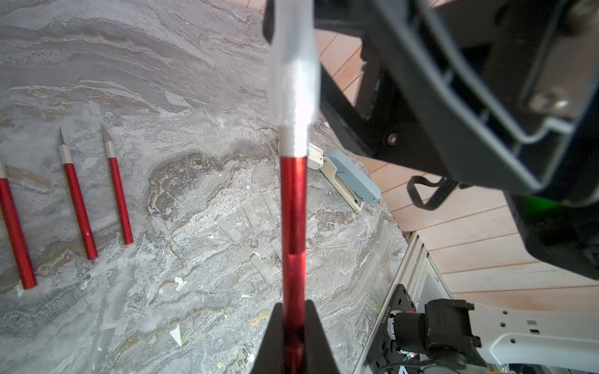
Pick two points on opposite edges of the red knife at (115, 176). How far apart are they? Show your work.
Actual size ≈ 13.1 cm
Opposite edges: (105, 128), (129, 243)
Apparent size = √((129 − 105)² + (243 − 128)²) = 117 px
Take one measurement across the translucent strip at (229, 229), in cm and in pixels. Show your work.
Actual size ≈ 4.0 cm
Opposite edges: (218, 218), (240, 240)
Apparent size = √((240 − 218)² + (240 − 218)²) = 31 px
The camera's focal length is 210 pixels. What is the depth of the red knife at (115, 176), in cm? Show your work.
Distance = focal length × actual size / apparent size = 210 × 13.1 / 117 = 23.5 cm
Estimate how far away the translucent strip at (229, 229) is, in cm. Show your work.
Distance = focal length × actual size / apparent size = 210 × 4.0 / 31 = 27.1 cm
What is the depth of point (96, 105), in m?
0.250
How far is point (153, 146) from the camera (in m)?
0.273
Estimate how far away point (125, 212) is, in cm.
22.8
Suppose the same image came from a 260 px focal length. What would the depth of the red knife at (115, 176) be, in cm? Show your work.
Distance = focal length × actual size / apparent size = 260 × 13.1 / 117 = 29.1 cm
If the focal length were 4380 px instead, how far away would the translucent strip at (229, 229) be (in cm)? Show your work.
Distance = focal length × actual size / apparent size = 4380 × 4.0 / 31 = 565.2 cm
